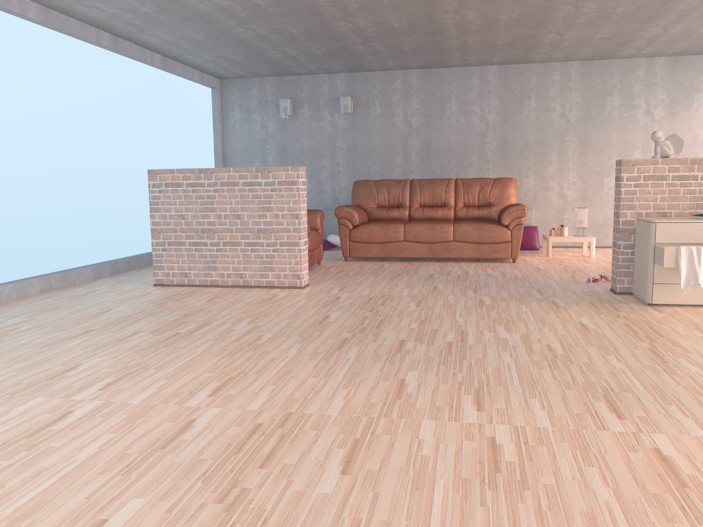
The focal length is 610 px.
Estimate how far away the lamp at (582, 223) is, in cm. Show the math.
Edges: (581, 207), (580, 235)
True span ≈ 35.2 cm
Apparent span = √((581 - 580)² + (235 - 207)²) = 28 px
Depth = focal length · true span / apparent span = 610 · 35.2 / 28 = 766.9 cm
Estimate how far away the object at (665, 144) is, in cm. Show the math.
Edges: (652, 140), (683, 140)
True span ≈ 23.8 cm
Apparent span = 683 - 652 = 31 px
Depth = focal length · true span / apparent span = 610 · 23.8 / 31 = 468.3 cm
